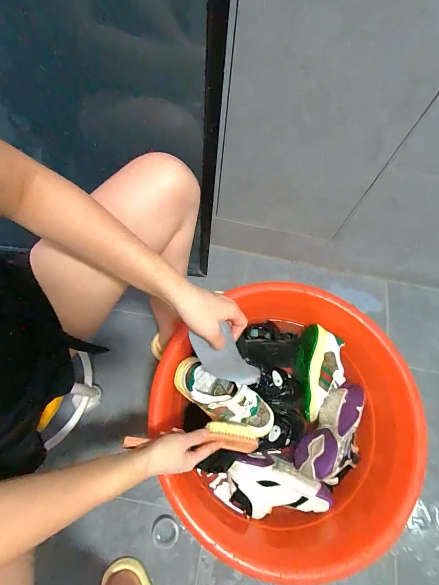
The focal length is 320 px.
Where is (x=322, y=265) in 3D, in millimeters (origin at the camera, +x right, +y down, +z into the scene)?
(288, -75, 896)

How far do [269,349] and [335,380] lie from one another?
162 mm

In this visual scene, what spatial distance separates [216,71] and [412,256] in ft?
2.126

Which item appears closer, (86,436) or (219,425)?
(219,425)

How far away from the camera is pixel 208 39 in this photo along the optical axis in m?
0.406

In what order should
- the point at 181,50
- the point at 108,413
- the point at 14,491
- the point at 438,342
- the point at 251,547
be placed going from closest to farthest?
the point at 14,491 < the point at 181,50 < the point at 251,547 < the point at 108,413 < the point at 438,342

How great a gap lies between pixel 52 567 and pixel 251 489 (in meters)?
0.393

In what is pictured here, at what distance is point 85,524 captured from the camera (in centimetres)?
62.5

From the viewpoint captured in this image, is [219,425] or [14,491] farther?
[219,425]

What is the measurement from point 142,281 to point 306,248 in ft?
1.888

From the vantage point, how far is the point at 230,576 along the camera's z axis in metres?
0.630

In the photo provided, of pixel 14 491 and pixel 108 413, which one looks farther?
pixel 108 413

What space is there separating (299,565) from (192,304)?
47.3 centimetres

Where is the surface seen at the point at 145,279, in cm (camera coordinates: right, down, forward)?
(-9.0, -1.6, 39.2)

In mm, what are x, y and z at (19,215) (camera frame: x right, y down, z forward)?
(-221, -85, 353)

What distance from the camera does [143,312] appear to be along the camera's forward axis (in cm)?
82.8

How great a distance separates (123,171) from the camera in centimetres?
44.1

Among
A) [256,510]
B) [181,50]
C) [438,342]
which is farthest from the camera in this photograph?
[438,342]

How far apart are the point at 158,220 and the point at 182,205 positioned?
4.1 cm

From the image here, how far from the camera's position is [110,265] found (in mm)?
395

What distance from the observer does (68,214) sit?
36.5 cm

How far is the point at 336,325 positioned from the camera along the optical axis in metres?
0.718

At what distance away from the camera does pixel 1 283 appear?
1.520 feet
